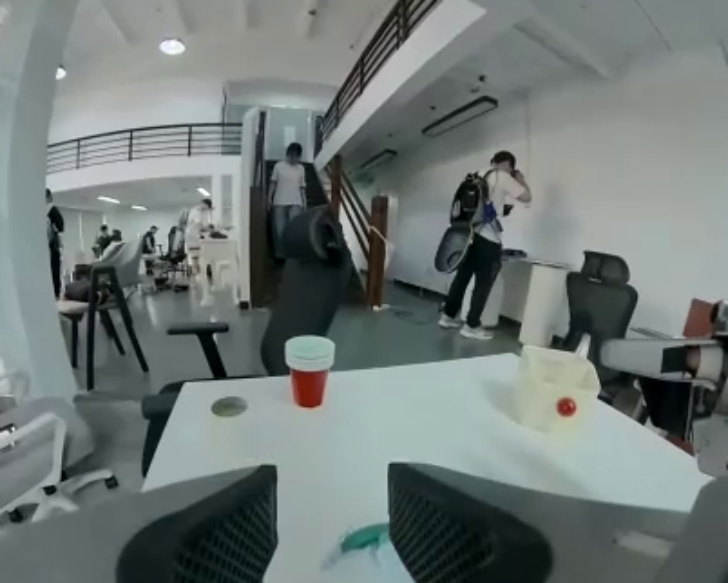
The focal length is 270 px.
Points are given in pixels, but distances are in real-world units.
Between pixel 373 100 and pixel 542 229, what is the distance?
2.265 metres

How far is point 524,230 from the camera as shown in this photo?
2.628 metres

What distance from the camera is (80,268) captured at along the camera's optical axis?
3.856ft

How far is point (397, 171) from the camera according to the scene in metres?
4.594

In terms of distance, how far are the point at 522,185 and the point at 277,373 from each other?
2434mm

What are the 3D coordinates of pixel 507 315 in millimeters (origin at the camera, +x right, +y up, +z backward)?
(1580, -234, -2870)

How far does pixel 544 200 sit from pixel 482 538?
9.978 ft

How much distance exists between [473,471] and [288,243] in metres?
0.800

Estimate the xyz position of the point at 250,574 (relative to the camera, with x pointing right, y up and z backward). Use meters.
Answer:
(-0.032, -0.085, -0.052)

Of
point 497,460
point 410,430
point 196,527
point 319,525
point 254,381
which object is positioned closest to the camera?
point 196,527

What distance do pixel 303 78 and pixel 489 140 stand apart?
140.62 inches

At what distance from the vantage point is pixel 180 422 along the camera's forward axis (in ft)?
1.017

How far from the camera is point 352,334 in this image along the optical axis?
226.2 cm

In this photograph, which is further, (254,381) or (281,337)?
(281,337)

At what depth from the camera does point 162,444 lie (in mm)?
260

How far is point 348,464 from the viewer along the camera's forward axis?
0.288 meters

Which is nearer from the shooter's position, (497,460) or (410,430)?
(497,460)

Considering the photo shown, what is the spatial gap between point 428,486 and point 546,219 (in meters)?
2.981

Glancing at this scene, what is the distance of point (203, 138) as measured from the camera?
4.302 meters

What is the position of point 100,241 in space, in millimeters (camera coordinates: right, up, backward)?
(-4131, 968, -3216)

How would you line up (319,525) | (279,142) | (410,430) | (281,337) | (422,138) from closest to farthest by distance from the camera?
(319,525), (410,430), (281,337), (422,138), (279,142)

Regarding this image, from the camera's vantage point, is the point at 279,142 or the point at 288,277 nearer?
the point at 288,277

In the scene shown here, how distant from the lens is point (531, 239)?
255.6cm
